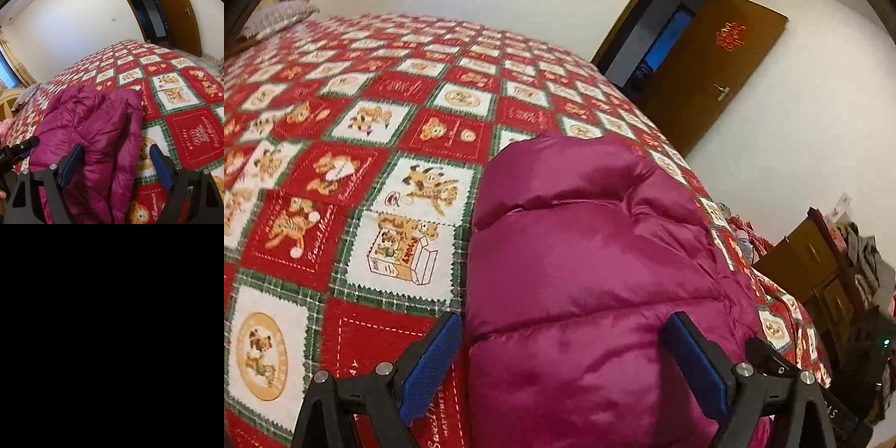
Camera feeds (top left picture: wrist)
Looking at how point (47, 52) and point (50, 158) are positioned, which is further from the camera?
point (47, 52)

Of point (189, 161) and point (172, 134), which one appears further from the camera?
point (172, 134)

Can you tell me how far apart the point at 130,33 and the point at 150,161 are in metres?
2.304

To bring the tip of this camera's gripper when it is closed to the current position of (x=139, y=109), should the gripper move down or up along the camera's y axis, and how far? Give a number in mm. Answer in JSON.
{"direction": "up", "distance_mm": 48}

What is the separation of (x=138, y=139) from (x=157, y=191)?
0.243 ft

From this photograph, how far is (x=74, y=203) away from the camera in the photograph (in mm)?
72

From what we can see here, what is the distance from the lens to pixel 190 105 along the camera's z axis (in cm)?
15.4

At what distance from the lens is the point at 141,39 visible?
177.9cm

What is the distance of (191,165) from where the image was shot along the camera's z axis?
94mm

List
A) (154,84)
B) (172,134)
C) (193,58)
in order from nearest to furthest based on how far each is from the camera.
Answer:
(172,134) → (154,84) → (193,58)

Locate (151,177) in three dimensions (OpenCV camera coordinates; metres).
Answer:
(0.050, 0.083, 0.110)

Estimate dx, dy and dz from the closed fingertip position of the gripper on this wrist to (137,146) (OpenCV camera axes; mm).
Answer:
(26, 0, -5)

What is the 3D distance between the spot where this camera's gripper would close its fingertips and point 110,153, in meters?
0.016

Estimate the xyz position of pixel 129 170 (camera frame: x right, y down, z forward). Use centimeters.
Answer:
(1.9, 6.4, 10.3)

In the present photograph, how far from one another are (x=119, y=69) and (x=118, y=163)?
0.362 m

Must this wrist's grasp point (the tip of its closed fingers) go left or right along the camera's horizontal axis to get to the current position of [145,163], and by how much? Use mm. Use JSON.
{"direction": "right", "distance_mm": 40}

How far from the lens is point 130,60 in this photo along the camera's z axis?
428 millimetres

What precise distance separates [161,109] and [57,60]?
2.366 meters

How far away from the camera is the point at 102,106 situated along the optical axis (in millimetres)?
160

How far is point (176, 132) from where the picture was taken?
0.136m

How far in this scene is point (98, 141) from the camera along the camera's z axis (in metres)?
0.114

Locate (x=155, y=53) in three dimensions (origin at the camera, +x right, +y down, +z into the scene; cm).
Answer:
(19.0, -26.3, 39.1)

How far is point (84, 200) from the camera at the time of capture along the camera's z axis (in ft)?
0.257

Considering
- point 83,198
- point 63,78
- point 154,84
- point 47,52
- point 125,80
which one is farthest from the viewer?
point 47,52

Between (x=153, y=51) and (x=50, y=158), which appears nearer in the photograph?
(x=50, y=158)

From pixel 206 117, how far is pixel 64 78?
903 mm

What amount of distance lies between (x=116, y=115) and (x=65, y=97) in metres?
0.114
